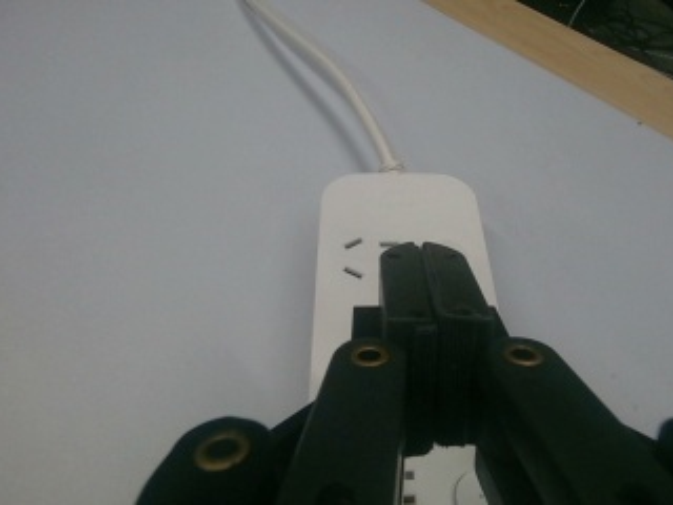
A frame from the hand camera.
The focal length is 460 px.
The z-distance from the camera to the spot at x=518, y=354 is 7.0 centimeters.
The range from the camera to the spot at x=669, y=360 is 17.9 centimeters.
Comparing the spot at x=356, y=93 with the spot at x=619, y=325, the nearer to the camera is the spot at x=619, y=325.
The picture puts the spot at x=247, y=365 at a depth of 18.5 centimeters.
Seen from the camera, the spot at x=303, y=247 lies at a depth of 21.8 centimeters.
